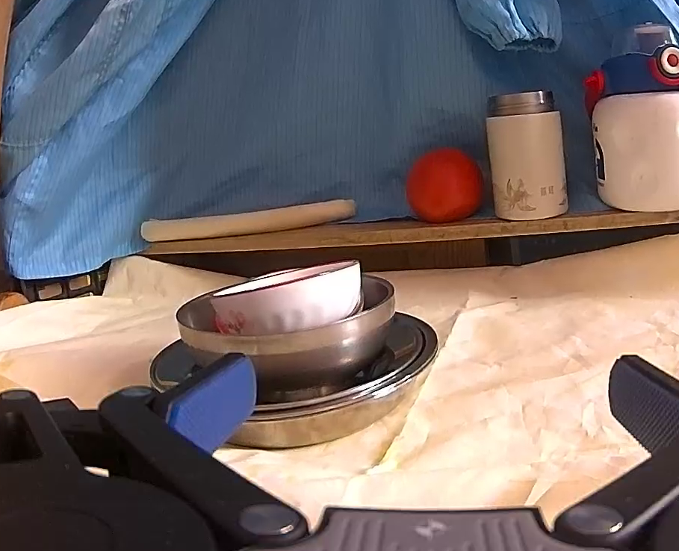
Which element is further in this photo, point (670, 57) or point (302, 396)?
point (670, 57)

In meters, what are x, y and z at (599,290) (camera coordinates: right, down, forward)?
(0.218, 0.015, 0.432)

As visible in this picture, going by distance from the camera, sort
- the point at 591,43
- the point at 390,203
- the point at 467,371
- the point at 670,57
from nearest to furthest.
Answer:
the point at 467,371
the point at 670,57
the point at 591,43
the point at 390,203

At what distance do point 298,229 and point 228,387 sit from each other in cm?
44.8

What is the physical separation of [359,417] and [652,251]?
310mm

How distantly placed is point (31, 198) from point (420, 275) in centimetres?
39.1

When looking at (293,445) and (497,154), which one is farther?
(497,154)

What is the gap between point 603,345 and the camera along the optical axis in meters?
0.320

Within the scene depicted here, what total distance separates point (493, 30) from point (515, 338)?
0.801 feet

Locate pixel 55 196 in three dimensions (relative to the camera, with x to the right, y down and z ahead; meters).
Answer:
(-0.288, -0.071, 0.502)

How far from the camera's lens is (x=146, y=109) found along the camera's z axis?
1.876ft

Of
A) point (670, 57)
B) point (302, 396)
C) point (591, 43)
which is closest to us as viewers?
point (302, 396)

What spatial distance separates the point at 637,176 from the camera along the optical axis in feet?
1.304

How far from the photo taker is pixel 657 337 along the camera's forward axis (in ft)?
1.016

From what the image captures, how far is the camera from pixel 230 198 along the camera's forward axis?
0.617m

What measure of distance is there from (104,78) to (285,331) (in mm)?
330

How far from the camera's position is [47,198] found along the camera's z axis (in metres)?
0.495

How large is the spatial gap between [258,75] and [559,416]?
481 mm

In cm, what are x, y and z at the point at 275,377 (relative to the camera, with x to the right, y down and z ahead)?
(-3.4, 5.2, 28.1)

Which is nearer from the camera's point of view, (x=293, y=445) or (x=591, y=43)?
(x=293, y=445)

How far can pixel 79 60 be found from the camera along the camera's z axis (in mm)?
418

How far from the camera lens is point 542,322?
38.7cm

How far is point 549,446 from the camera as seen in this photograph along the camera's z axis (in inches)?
8.89
